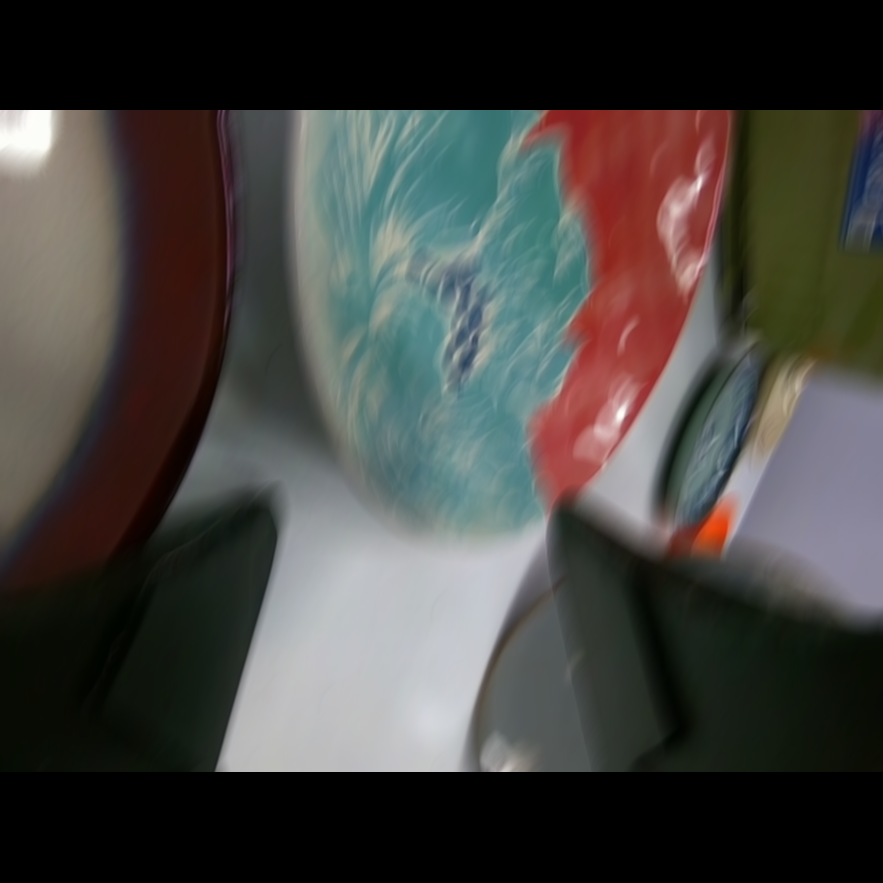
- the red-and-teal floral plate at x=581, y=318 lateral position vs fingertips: Right: 0.066 m.
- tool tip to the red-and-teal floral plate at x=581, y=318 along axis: 0.097 m.
